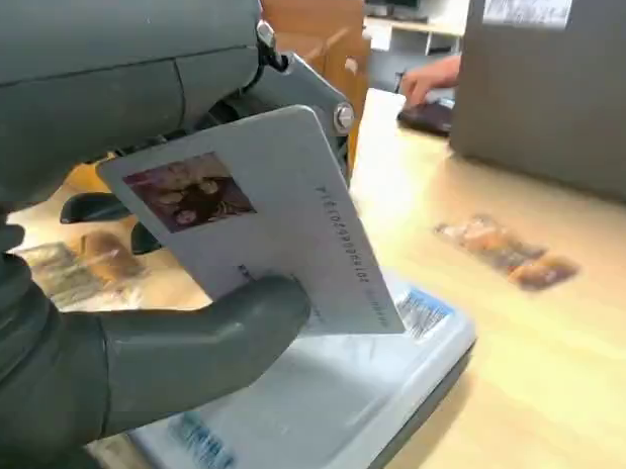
How far off is the point at [534, 12] from whoever took this picture? No need to be exact. Use a full sentence.
Answer:
Measured from the camera, the point at [534, 12] is 35 cm away.
Straight-line distance, the point at [359, 47] to the point at [423, 395]? No need to be exact. Use a full sentence.
Answer:
Measured point to point, the point at [359, 47] and the point at [423, 395] are 26 cm apart.
Does the point at [423, 395] lie beyond 10 cm of the camera?
Answer:
yes
If I drew a straight line from the point at [364, 443] to the point at [534, 12], how long would it be? No need to be exact. Use a full sentence.
Answer:
In the real scene, the point at [364, 443] and the point at [534, 12] are separated by 37 cm, point to point.
Of the point at [364, 443] and the point at [359, 47], which one is farther from the camera? Use a full sentence.
Answer:
Between the point at [359, 47] and the point at [364, 443], the object deeper in the scene is the point at [359, 47].
